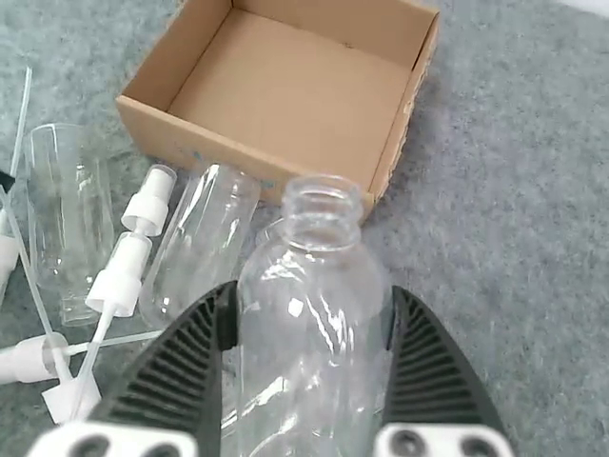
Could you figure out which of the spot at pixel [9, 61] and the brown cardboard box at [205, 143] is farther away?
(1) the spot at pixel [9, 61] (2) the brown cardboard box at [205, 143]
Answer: (1) the spot at pixel [9, 61]
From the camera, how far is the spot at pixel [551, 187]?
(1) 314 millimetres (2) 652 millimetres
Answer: (1) 314 millimetres
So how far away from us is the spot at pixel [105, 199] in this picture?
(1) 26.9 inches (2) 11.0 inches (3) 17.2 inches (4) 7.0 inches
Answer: (2) 11.0 inches
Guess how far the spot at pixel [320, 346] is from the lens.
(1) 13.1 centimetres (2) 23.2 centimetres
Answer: (1) 13.1 centimetres
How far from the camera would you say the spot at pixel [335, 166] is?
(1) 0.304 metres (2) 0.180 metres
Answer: (1) 0.304 metres
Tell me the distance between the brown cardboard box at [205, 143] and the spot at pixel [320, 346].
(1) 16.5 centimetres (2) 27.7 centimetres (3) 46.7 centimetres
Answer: (1) 16.5 centimetres
